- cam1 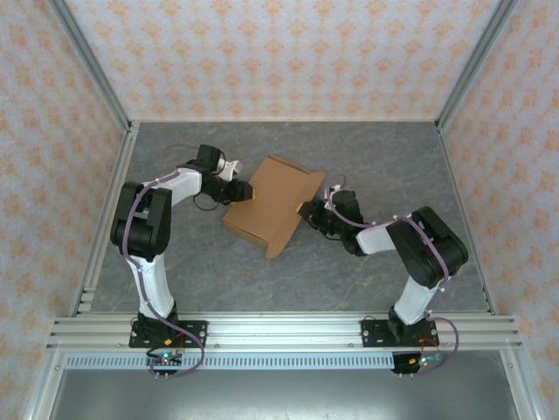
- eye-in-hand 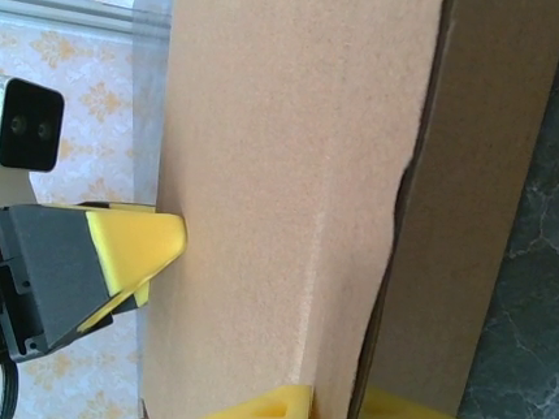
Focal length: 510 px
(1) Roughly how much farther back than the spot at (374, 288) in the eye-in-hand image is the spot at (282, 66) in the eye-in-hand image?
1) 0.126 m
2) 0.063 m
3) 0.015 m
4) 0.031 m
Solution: 2)
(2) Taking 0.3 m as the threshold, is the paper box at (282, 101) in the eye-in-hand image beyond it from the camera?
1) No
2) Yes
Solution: 1)
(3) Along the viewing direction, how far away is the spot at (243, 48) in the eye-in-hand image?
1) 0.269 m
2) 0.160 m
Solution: 2)
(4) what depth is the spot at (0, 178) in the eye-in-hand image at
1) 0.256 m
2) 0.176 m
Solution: 1)
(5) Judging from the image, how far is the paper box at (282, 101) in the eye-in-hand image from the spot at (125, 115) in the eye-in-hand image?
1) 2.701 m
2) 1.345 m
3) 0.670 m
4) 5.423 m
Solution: 3)
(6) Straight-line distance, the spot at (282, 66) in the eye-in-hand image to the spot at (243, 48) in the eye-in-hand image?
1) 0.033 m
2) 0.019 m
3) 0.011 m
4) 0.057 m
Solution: 1)
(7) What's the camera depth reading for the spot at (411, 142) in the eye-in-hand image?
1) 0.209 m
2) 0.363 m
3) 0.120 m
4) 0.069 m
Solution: 4)
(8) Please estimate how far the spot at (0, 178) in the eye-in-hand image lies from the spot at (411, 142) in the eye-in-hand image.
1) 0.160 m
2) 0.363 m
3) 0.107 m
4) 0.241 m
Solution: 4)
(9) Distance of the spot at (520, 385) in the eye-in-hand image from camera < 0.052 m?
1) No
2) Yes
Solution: 1)
